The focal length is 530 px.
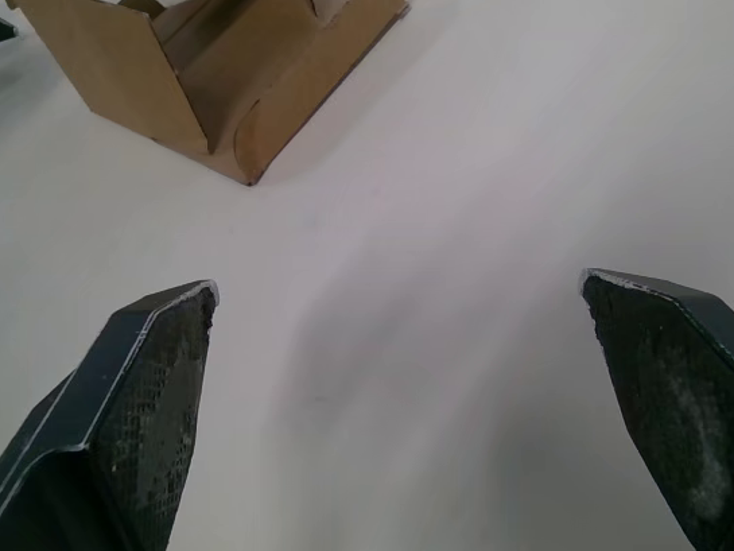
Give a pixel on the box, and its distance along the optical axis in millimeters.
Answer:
(204, 55), 232 millimeters

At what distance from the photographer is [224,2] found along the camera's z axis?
25.7 centimetres

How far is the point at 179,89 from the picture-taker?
172mm

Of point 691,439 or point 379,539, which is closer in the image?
point 691,439

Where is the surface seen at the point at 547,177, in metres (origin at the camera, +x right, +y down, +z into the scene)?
(0.049, -0.027, 0.146)

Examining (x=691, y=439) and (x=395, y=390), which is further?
(x=395, y=390)

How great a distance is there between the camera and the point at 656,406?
0.08m

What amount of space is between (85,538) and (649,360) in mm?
80

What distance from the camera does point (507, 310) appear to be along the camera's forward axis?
0.13m

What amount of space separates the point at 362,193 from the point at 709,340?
11.3 cm

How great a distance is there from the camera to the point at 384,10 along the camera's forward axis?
200 millimetres

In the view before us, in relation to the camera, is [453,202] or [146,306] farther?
[453,202]

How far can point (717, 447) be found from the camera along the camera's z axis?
66mm

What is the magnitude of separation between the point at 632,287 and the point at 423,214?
0.07 meters

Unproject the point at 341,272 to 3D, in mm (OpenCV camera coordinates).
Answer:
(-7, -1, 151)

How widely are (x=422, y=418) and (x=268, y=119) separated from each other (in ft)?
0.38

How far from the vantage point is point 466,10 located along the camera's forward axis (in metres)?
0.20

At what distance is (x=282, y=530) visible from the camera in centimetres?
12.0
